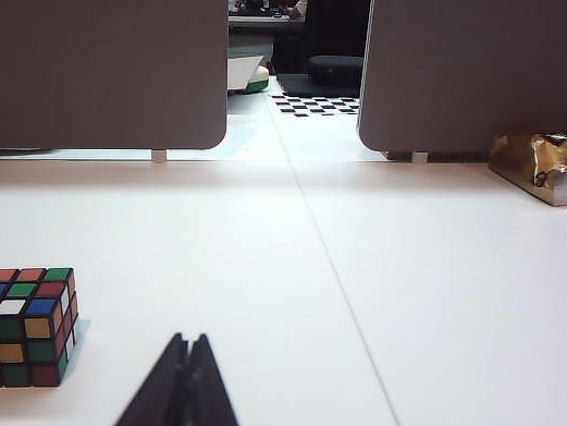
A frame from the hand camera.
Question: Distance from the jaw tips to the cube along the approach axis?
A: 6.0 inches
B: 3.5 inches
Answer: A

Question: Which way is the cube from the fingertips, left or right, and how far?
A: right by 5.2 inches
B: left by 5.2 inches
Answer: B

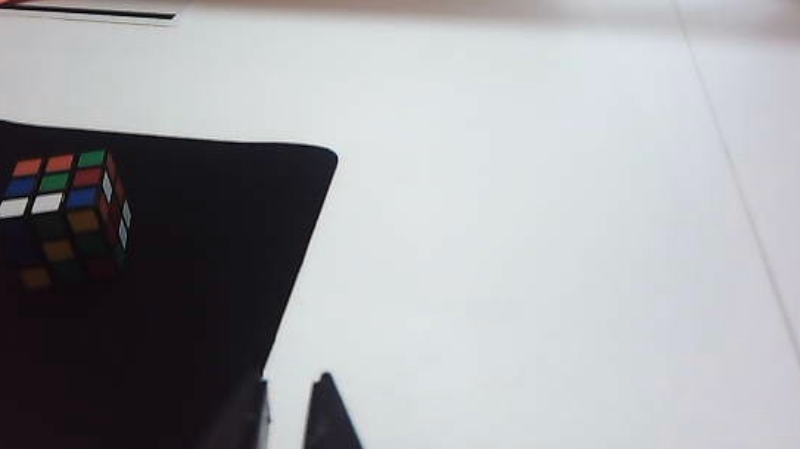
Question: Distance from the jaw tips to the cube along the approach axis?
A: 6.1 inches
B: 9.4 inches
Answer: B

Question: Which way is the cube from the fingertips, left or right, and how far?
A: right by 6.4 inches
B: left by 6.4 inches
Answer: B

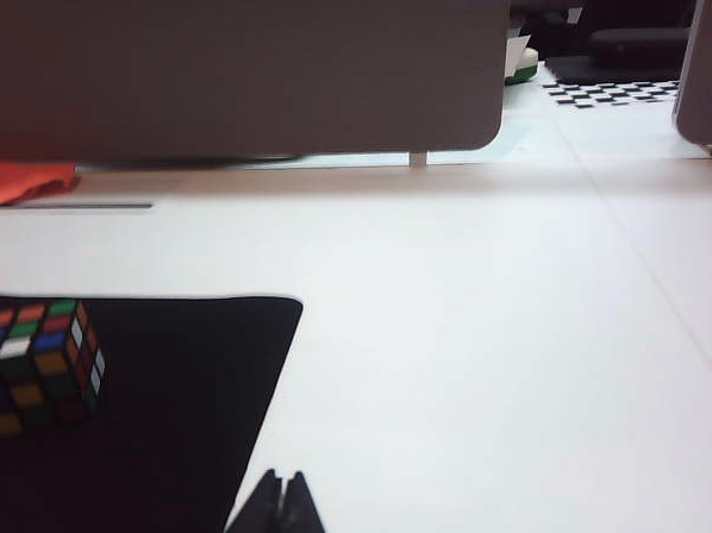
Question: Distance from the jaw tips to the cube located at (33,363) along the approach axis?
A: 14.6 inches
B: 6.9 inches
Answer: B

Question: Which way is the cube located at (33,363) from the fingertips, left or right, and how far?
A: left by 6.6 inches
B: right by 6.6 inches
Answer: A

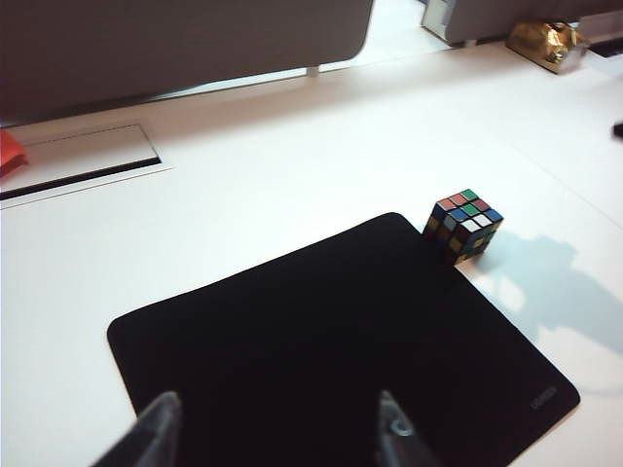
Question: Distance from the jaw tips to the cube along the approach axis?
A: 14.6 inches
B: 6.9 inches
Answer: A

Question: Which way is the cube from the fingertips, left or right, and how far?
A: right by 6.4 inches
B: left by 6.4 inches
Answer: A

